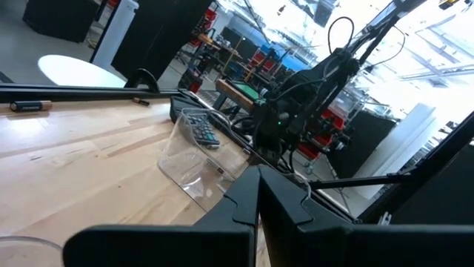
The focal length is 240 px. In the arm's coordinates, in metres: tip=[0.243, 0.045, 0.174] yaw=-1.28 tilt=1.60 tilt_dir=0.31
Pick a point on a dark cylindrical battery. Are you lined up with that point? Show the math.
Dark cylindrical battery: pixel (18, 106)
Going straight down, the gripper lands: below the image
Error right in the image ≈ -0.255 m
Error up in the image ≈ 0.222 m
Image right, in the arm's axes = (cos(yaw), sin(yaw)) = (cos(-1.28), sin(-1.28)) = (0.287, -0.958)
Image up, in the arm's axes = (-sin(yaw), cos(yaw)) = (0.958, 0.287)
Move = error right * image right + error up * image up = -0.255 * (0.287, -0.958) + 0.222 * (0.958, 0.287) = (0.139, 0.308) m
New position = tip + move = (0.243, 0.045) + (0.139, 0.308) = (0.382, 0.353) m
Distance to move = sqrt(0.139^2 + 0.308^2) = 0.338 m
Lined up (within 0.02 m)? 0.338 >= 0.02, so no
